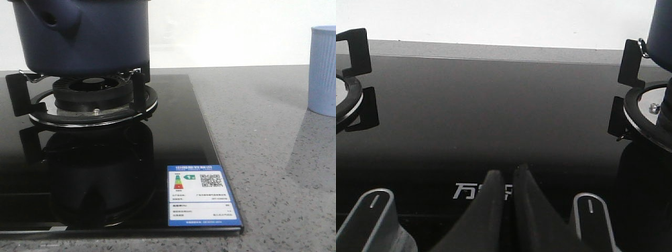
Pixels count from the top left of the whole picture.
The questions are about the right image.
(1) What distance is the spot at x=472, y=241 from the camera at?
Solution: About 0.067 metres
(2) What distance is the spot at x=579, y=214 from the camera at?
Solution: About 0.153 metres
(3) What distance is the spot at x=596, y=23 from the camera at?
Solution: About 0.524 metres
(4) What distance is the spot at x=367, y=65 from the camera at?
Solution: About 0.366 metres
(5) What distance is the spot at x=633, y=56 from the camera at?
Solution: About 0.347 metres
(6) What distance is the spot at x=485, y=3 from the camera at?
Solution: About 0.511 metres
